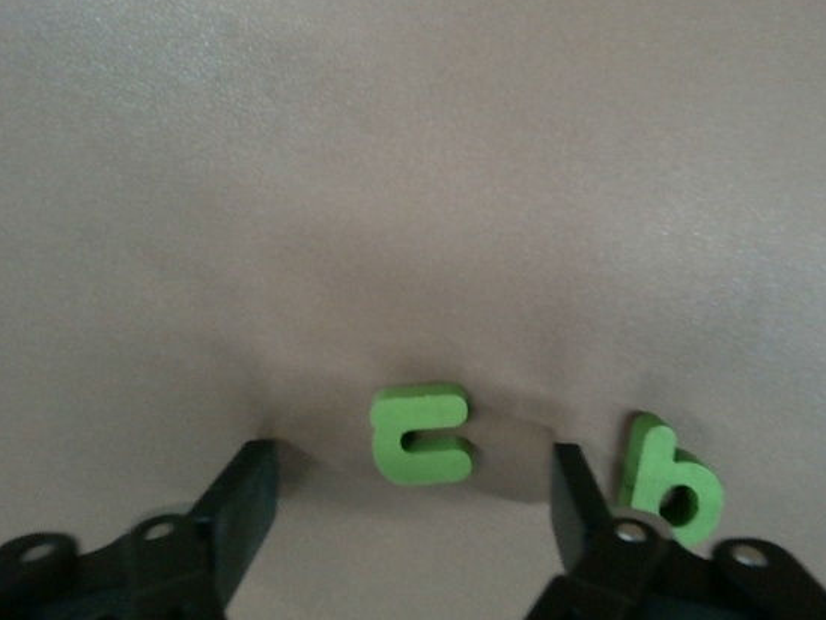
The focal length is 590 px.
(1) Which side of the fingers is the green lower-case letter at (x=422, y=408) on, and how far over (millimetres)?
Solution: 4 millimeters to the right
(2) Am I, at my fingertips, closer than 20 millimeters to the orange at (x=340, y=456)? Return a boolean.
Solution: not visible
